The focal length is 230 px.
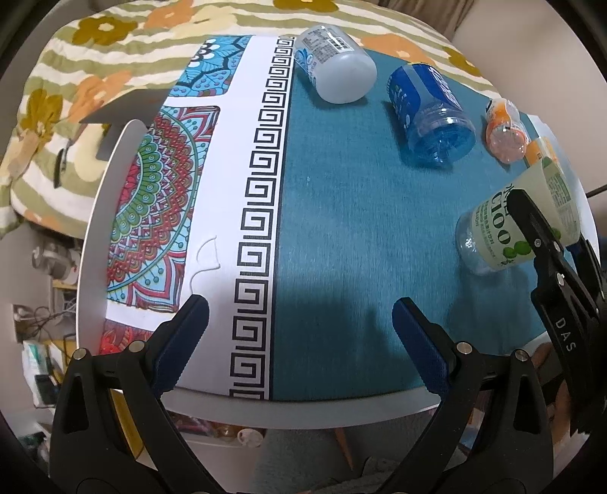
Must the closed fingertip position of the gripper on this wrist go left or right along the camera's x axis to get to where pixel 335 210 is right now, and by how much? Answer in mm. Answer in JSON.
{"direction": "right", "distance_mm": 25}

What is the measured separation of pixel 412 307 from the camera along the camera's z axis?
0.10 metres

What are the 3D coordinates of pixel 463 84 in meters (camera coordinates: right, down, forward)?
(0.560, -0.519, 0.544)

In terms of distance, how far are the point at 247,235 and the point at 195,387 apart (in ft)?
0.37

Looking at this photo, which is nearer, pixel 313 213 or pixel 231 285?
pixel 231 285

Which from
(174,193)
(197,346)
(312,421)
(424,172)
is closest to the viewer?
(312,421)

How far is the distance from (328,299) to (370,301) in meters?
0.03

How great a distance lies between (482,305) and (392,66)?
30.7cm

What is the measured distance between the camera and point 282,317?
0.477 feet

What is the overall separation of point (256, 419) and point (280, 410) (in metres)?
0.02

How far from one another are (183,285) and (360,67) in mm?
221

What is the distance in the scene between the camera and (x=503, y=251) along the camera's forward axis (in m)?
0.12

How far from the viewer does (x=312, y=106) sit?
19.8cm

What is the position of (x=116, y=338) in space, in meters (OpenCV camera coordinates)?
(-0.139, 0.078, 0.120)

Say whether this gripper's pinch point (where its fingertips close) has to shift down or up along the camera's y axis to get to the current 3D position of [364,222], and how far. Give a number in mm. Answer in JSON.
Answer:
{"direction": "up", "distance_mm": 43}

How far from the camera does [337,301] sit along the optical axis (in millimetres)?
152

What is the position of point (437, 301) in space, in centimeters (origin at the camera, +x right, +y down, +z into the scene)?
(10.7, 5.4, 15.8)

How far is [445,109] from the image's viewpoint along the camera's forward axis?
0.14m

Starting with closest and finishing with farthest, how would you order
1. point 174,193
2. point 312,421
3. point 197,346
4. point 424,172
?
point 312,421
point 197,346
point 174,193
point 424,172

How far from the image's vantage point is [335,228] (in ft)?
0.55

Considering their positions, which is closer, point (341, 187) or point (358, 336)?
point (358, 336)

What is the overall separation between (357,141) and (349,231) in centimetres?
8.5

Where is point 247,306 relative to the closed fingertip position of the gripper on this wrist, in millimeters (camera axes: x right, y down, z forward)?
(-35, 13, 15)

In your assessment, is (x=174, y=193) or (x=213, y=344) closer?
(x=213, y=344)

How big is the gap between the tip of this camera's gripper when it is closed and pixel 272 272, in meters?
0.03

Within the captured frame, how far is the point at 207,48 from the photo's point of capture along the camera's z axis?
218 mm

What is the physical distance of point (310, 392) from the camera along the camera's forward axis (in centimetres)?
13.0
